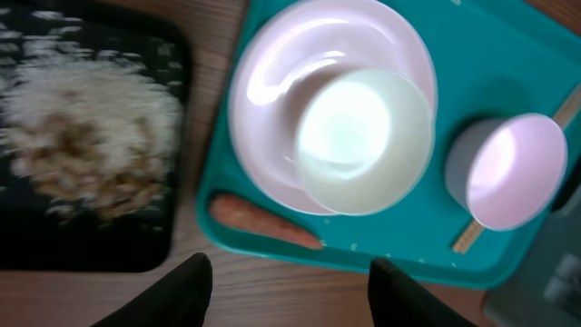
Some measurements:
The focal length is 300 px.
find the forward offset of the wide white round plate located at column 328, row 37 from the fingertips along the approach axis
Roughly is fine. 19cm
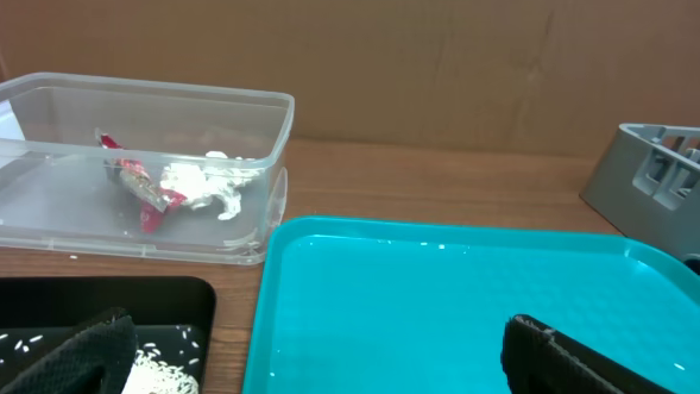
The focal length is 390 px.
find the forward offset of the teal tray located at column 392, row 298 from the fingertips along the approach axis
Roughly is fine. 19cm
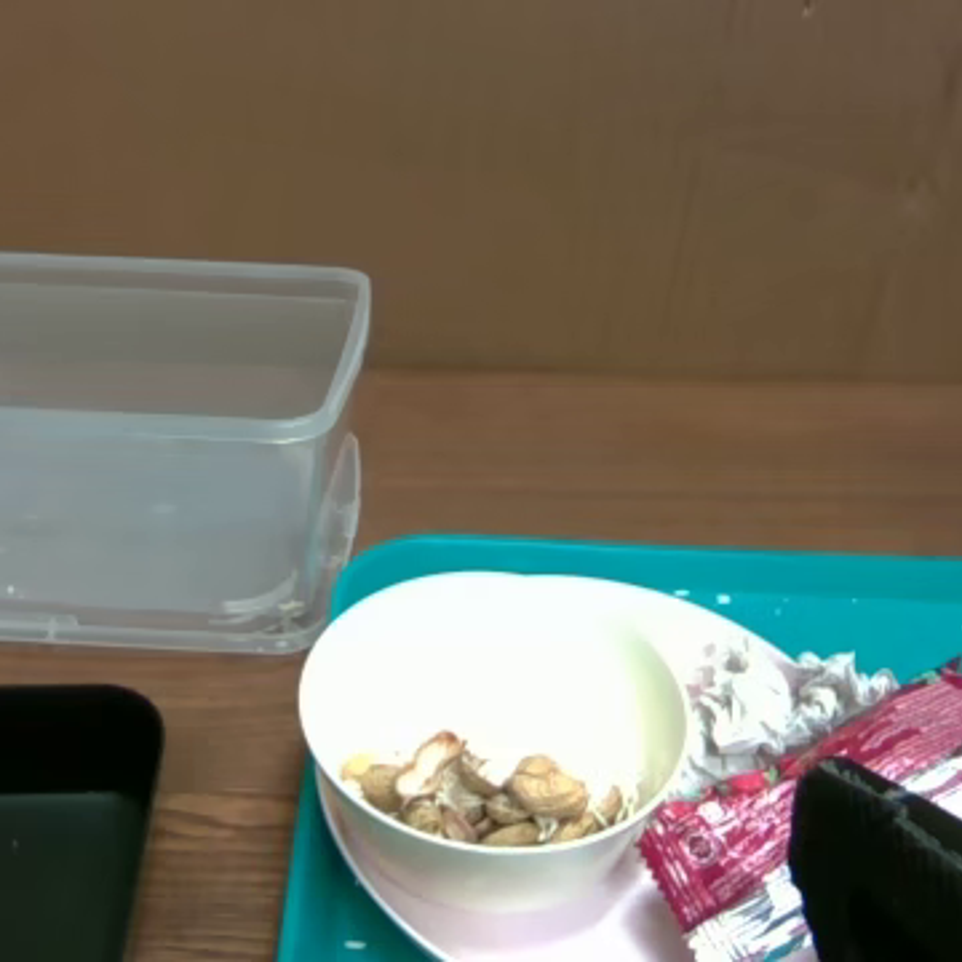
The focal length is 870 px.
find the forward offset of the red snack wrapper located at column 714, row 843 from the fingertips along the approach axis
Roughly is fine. 9cm
